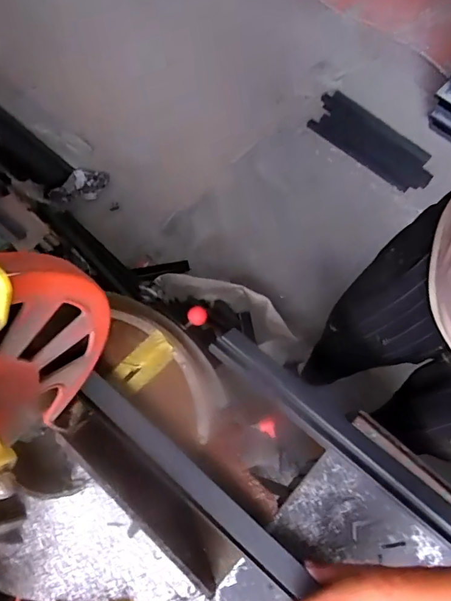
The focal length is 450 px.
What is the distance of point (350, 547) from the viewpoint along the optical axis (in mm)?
593

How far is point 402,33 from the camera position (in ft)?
6.133

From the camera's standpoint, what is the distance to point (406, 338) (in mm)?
675

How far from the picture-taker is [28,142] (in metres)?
1.685

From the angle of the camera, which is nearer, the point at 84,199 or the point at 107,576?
the point at 107,576

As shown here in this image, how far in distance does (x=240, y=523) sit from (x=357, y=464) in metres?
0.183

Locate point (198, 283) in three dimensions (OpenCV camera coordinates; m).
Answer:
(-0.076, -0.046, 1.267)

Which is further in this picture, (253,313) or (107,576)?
(253,313)

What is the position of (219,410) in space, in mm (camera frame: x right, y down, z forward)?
(-9, 164, 658)

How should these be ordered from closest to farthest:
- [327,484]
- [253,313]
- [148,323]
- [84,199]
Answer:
1. [327,484]
2. [148,323]
3. [253,313]
4. [84,199]

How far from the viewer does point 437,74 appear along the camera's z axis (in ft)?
5.860

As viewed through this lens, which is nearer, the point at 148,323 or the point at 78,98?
the point at 148,323

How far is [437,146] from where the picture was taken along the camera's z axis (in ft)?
5.531

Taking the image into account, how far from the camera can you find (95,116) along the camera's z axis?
6.812 feet

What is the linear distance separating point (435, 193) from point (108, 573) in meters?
1.570

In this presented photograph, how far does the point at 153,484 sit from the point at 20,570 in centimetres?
19.5

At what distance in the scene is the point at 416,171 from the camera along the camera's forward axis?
1.666 m

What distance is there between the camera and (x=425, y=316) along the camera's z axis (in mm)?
608

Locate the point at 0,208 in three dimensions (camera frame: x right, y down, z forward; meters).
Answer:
(-0.701, -0.286, 1.399)

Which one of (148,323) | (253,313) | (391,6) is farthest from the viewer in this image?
(391,6)

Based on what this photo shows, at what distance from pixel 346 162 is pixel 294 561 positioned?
1.439m

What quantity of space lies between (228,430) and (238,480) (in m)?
0.071

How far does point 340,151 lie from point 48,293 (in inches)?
61.83
